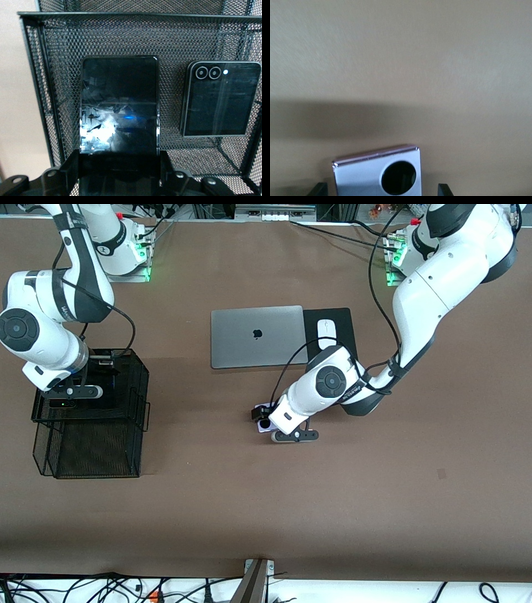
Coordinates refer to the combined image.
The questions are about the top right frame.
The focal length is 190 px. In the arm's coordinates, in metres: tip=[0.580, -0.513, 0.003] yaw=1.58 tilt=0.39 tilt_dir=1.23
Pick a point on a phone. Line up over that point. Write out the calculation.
Phone: pixel (360, 187)
Spot straight below the gripper: (383, 187)
Error right in the picture ≈ -0.021 m
Error up in the picture ≈ 0.010 m
Picture right, in the arm's axes = (cos(yaw), sin(yaw)) = (cos(1.58), sin(1.58)) = (-0.009, 1.000)
Picture up, in the arm's axes = (-sin(yaw), cos(yaw)) = (-1.000, -0.009)
Move = error right × picture right + error up × picture up = -0.021 × (-0.009, 1.000) + 0.010 × (-1.000, -0.009) = (-0.010, -0.021) m
Target = tip + move = (0.580, -0.513) + (-0.010, -0.021) = (0.570, -0.534) m
Length of the move = √((-0.010)² + (-0.021)²) = 0.023 m
Lined up to begin with (within 0.02 m)? 0.023 ≥ 0.02, so no
